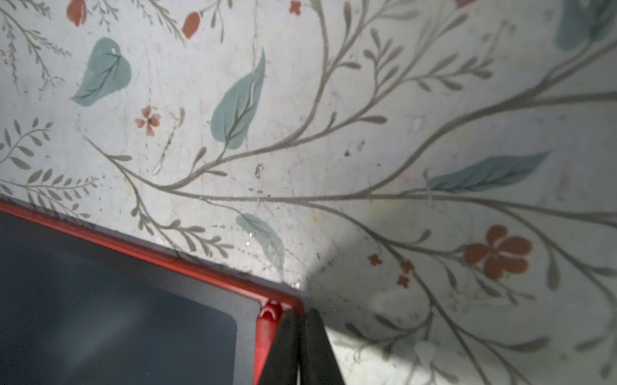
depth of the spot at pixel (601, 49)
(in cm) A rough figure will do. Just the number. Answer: 6
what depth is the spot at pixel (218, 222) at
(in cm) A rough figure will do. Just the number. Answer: 10
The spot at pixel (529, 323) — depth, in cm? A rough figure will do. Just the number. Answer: 8
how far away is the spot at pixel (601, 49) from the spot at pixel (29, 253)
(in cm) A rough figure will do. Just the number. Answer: 23
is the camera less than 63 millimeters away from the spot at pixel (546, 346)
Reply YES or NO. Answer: NO.
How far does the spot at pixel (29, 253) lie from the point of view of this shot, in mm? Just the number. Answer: 134
